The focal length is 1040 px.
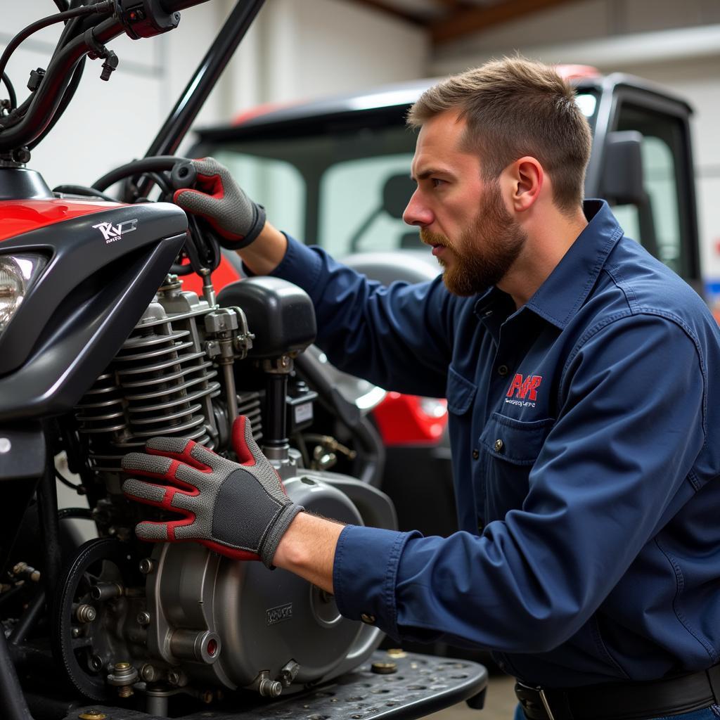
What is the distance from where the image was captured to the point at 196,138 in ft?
12.7

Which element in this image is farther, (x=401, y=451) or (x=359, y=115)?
(x=359, y=115)

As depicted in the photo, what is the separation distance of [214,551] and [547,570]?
450mm

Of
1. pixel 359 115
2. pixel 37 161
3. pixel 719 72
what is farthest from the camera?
pixel 719 72

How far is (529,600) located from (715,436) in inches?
15.2

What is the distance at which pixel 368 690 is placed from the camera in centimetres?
163

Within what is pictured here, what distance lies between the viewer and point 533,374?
4.93ft

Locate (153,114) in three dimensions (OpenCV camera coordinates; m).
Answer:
(-1.26, -1.49, 6.33)

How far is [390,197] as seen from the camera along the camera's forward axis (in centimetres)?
347

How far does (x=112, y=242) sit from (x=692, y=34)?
8.94m

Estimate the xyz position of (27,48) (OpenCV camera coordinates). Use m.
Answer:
(-1.64, -1.54, 5.13)

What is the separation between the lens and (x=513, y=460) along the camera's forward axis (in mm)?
1502

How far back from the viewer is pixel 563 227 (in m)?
1.63

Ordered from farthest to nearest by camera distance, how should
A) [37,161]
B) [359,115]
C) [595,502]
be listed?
[37,161]
[359,115]
[595,502]

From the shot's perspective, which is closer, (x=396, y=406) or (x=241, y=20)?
(x=241, y=20)

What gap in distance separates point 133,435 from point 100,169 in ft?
15.8

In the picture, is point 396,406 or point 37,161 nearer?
point 396,406

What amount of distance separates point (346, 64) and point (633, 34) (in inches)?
109

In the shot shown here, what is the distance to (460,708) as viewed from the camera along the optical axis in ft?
9.48

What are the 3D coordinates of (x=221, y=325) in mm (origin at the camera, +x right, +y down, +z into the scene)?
(-196, -49, 1475)

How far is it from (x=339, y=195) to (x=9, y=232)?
8.65ft

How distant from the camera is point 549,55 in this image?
32.6ft

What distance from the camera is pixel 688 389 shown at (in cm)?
135
